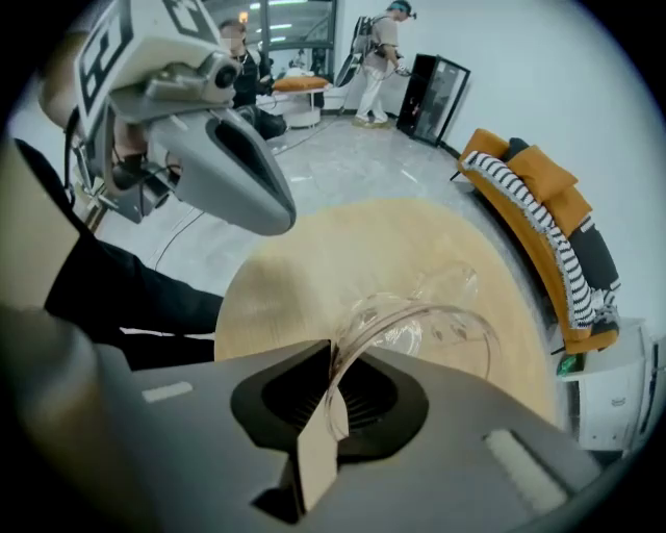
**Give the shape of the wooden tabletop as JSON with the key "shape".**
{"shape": "round"}

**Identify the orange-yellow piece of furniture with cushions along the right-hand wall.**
It is a sofa.

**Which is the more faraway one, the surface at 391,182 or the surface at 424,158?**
The surface at 424,158 is the more distant one.

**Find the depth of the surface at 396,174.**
Its depth is about 42.3 inches.

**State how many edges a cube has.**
A cube has 12 edges.

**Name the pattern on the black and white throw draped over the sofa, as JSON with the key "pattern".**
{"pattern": "striped"}

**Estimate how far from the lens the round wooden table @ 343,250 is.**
That's 8.6 inches.

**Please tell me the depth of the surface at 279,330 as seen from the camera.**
I'd say 6.6 inches.

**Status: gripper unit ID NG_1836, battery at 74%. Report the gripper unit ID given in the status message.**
The gripper unit ID is NG_1836.

